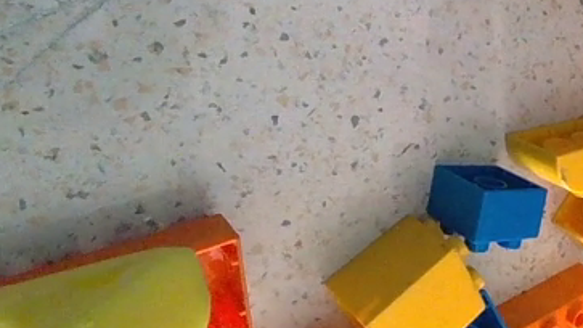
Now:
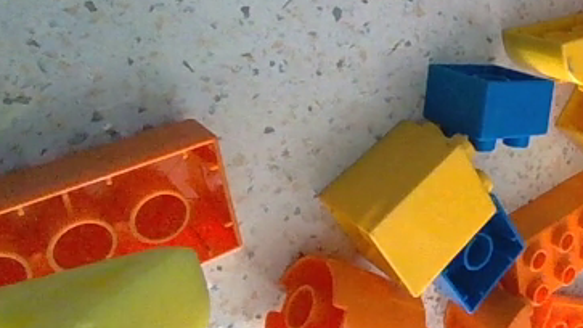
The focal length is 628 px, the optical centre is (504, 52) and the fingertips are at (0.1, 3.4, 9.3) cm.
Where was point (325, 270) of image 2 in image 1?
out of view
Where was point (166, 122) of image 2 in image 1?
[197, 215]
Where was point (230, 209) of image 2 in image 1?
[245, 300]
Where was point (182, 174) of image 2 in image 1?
[206, 264]
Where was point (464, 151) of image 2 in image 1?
[458, 253]
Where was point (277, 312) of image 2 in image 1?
out of view
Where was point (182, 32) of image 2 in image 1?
[219, 138]
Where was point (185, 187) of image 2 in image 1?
[208, 277]
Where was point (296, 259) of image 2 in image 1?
out of view
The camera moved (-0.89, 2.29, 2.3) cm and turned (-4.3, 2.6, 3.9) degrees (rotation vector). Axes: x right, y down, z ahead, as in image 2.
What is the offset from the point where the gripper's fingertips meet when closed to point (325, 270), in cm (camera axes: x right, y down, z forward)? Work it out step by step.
In image 1: out of view, so can't triangulate
Depth by eye ~ 18.5 cm
Right of the camera = (x - centre x) * depth / focal length = (325 - 504) * 18.5 / 628 = -5.3 cm
Down from the camera = (y - centre y) * depth / focal length = (270 - 52) * 18.5 / 628 = 6.4 cm
From the fingertips = (right, down, depth) - fingertips = (-5.3, 6.4, 18.5) - (0.1, 3.4, 9.3) = (-5.4, 3.0, 9.2) cm
If I closed now, would that point be between the fingertips? no
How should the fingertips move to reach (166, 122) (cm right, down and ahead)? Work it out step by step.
In image 1: (197, 215)
Lens distortion: small
With the camera's turn undone = (197, 215) rotated by (4.3, -2.6, -3.9) degrees = (177, 190)
Disparity in y = 190 - 122 = 68 px
Pixels from centre = 190 - 52 = 138 px
Depth = (focal length * move down - pixels from centre * move ahead) / disparity = (628 * 2.29 - 138 * 2.3) / 68 = (1438.12 - 317.4) / 68 = 1120.72 / 68 = 16.5 cm
Right of the camera = (x - centre x) * depth / focal length = (166 - 504) * 16.5 / 628 = -8.9 cm
Down from the camera = (y - centre y) * depth / focal length = (122 - 52) * 16.5 / 628 = 1.8 cm
From the fingertips = (right, down, depth) - fingertips = (-8.9, 1.8, 16.5) - (0.1, 3.4, 9.3) = (-9.0, -1.6, 7.2) cm
If I closed now, would that point be between the fingertips? no
